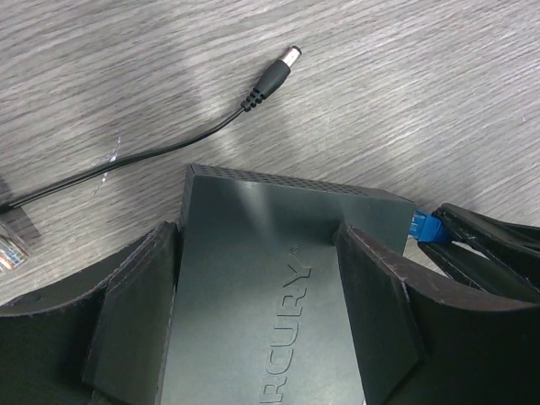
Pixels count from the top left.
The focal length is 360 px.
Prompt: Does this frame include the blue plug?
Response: yes

